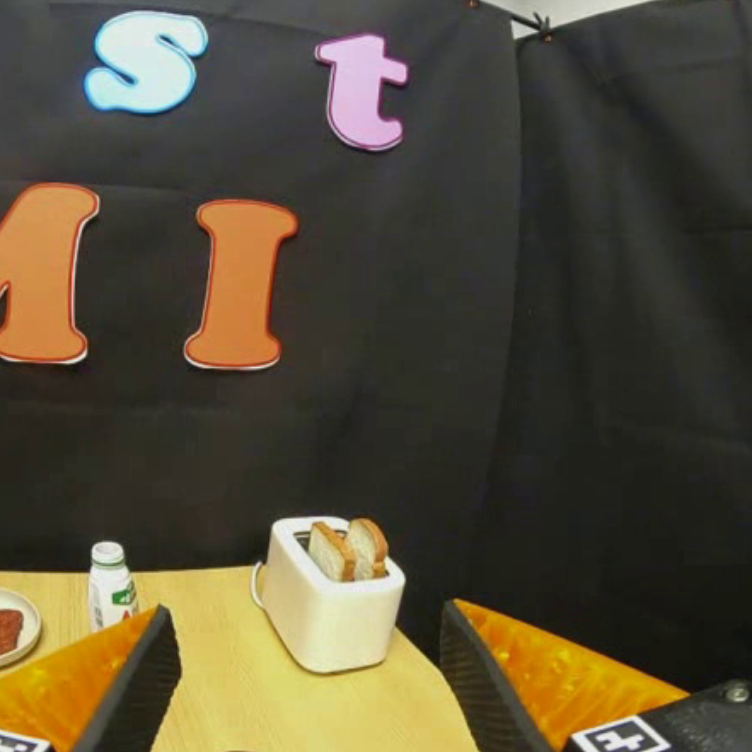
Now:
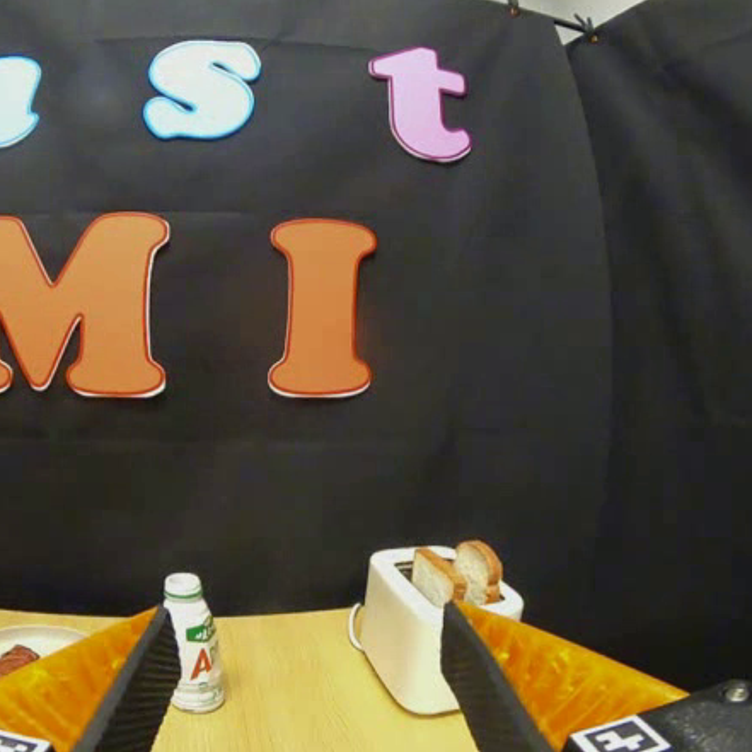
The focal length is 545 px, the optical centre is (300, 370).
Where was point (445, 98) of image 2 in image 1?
[386, 87]
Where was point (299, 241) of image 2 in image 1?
[224, 220]
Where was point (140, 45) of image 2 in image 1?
[90, 11]
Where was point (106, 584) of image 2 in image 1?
[21, 540]
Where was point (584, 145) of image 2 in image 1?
[514, 143]
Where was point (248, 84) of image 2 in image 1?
[192, 60]
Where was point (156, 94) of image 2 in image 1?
[99, 64]
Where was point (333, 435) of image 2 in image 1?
[241, 405]
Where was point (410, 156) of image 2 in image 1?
[341, 142]
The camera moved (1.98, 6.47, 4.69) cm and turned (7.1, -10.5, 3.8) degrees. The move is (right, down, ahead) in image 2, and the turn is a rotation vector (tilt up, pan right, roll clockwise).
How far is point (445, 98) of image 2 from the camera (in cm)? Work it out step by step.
Same point in image 1: (386, 87)
Lens distortion: too large to triangulate
Depth ≈ 86.0 cm
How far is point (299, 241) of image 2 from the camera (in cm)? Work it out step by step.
Same point in image 1: (224, 220)
Lens distortion: too large to triangulate
Depth ≈ 79.2 cm
